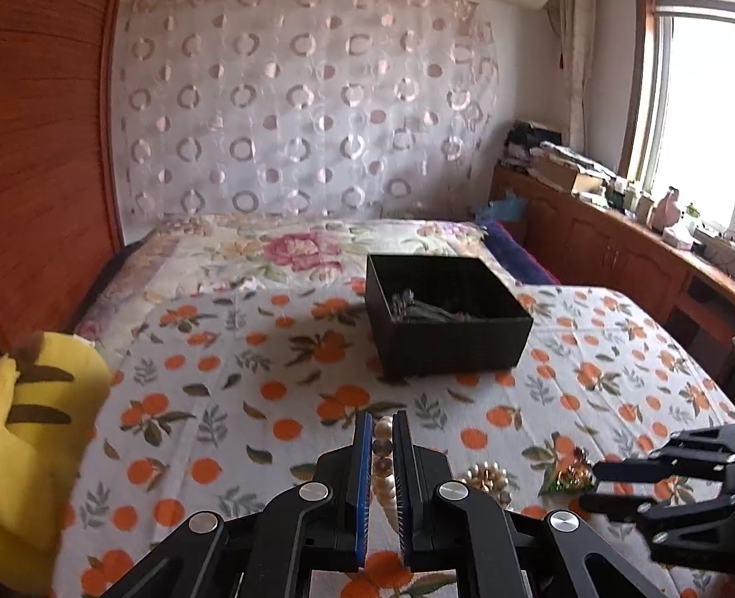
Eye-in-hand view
> Give the depth of the wooden cabinet located at (604, 240) relative to the camera. I need it in meters. Leave out the unit.
1.393
> In three-dimensional space, how far apart are the wooden cabinet located at (604, 240) and the spot at pixel (670, 313) (meters)? Leave out the unit.
0.485
> Roughly how far is the spot at pixel (608, 589) from the spot at pixel (110, 274) in the actual scene (meters)? Leave out the unit.
1.218
> What distance is the spot at pixel (487, 586) from the camera at (meters)? Leave out the unit.
0.040
> The spot at pixel (602, 152) vs the spot at pixel (670, 313): is the first one farther from the camera? Answer yes or no.
Yes.
